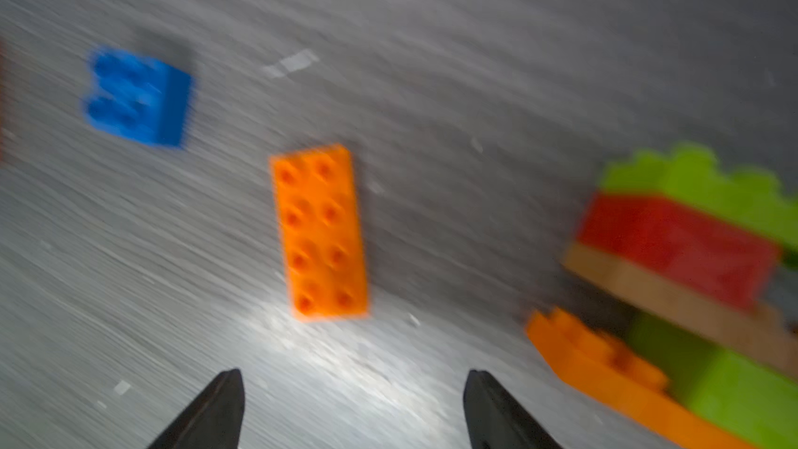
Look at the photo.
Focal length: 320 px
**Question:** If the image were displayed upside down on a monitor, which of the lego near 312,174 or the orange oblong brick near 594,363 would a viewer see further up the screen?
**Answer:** the orange oblong brick

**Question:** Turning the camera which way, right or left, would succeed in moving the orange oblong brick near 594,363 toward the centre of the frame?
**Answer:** right

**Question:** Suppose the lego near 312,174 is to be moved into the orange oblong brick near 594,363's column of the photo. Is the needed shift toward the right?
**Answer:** yes

